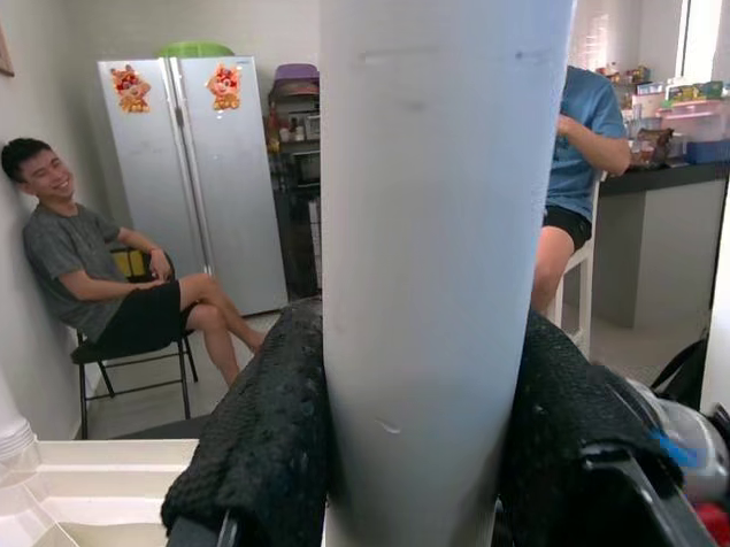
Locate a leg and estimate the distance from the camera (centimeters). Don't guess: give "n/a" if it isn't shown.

(439, 251), 6 cm

